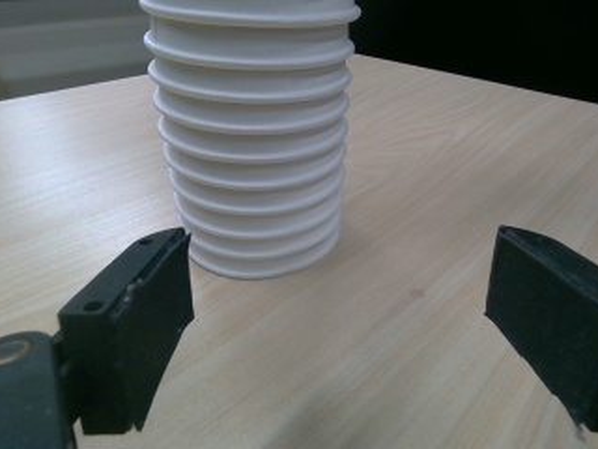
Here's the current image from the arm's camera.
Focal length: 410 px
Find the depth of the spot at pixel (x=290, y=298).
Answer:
approximately 184 mm
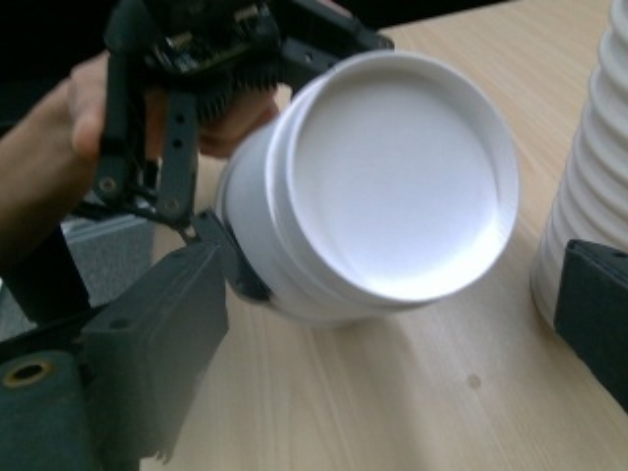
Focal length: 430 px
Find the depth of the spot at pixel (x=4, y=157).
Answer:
approximately 265 mm
